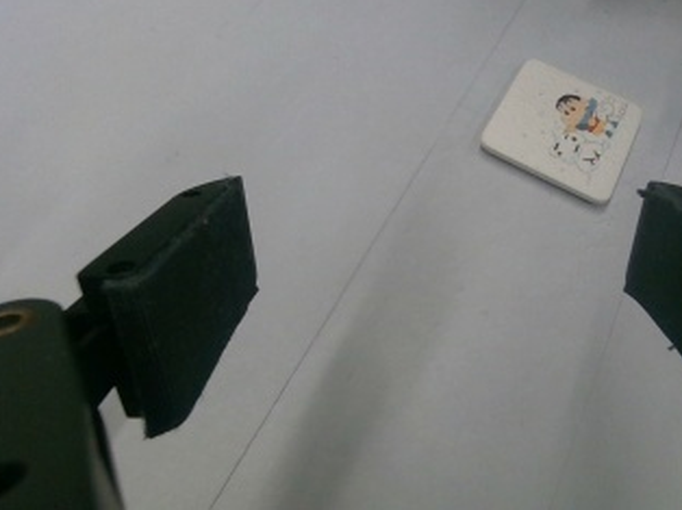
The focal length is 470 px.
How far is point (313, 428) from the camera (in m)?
0.149
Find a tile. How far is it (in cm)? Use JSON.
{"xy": [563, 129], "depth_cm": 20.3}
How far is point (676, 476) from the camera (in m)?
0.152
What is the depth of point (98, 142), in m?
0.184
